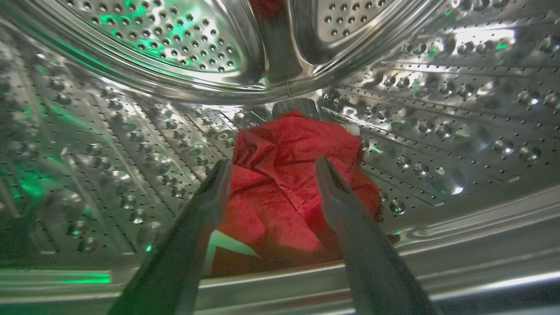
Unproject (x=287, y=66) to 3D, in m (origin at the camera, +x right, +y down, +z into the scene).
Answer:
(0.014, -0.133, 0.334)

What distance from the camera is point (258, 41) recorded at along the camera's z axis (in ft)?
0.986

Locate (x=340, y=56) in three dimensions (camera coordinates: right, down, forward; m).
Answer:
(0.094, -0.144, 0.323)

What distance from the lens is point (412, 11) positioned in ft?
0.859

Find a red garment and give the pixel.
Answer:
[297,145]

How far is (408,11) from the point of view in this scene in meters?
0.264

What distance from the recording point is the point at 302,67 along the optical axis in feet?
1.101

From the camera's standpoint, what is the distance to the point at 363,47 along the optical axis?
0.307m

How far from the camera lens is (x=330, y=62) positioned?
0.331 m

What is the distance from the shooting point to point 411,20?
26.7 centimetres

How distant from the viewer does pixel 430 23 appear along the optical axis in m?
0.257

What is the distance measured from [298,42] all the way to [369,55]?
4.04 inches
